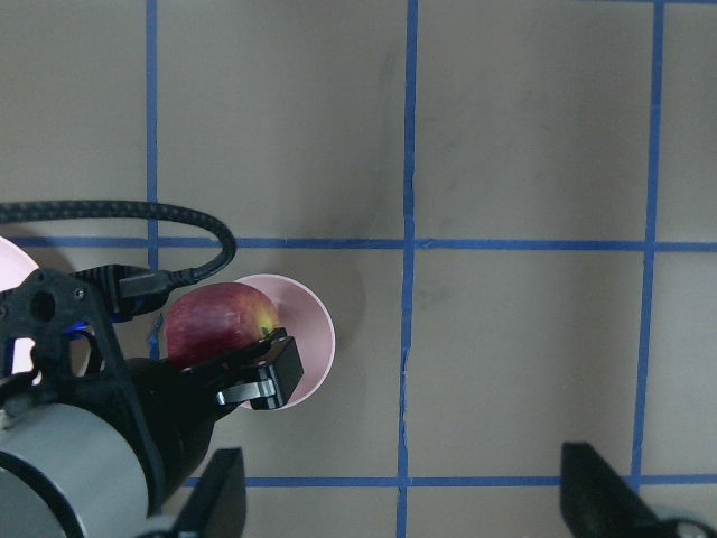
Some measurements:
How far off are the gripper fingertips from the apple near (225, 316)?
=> 8.5 in
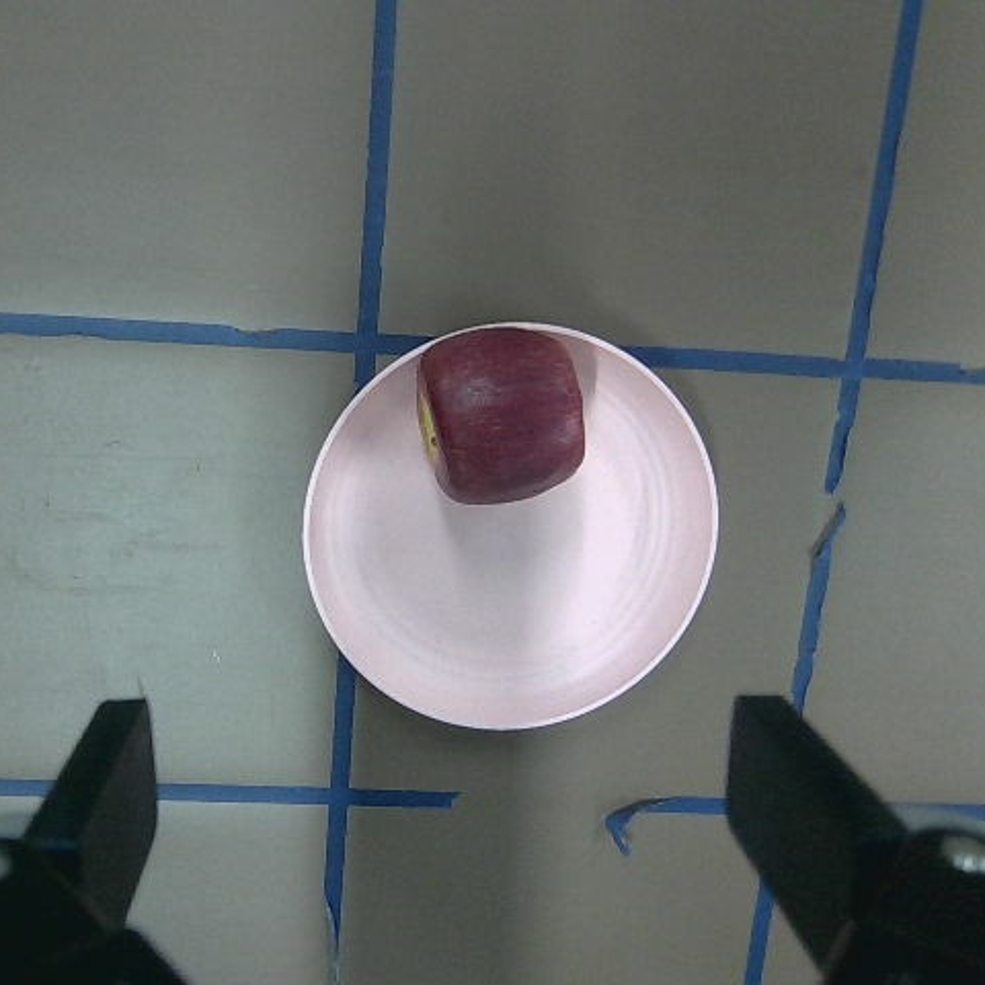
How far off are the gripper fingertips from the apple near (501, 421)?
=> 9.5 in
